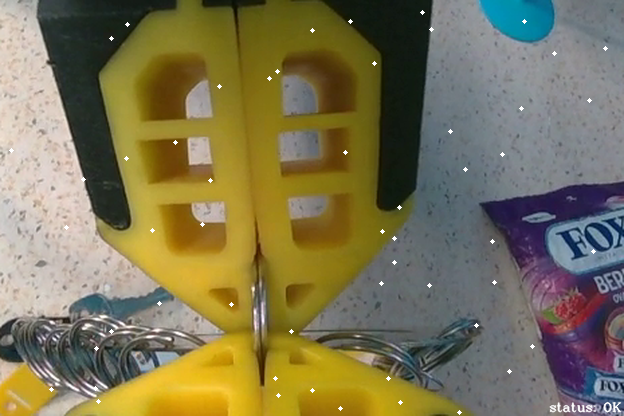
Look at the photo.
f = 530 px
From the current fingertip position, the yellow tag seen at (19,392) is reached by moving 11.4 cm left, 13.4 cm down and 10.5 cm forward.
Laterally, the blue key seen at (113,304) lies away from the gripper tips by 7.6 cm left.
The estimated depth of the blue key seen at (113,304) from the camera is 27.3 cm.
